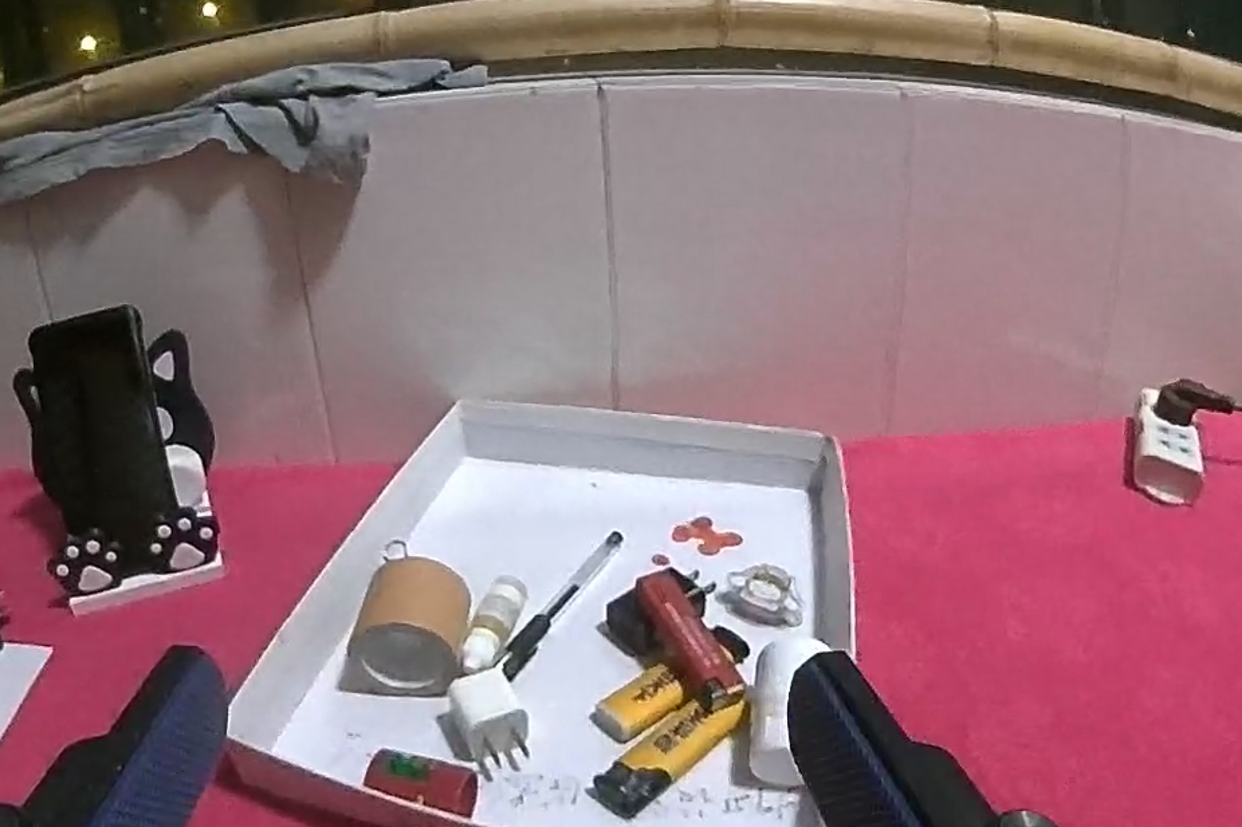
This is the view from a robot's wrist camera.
- the tan roll width: 1.9 inches
- the white tray at pixel 513,487/the tan roll farther from lens: the white tray
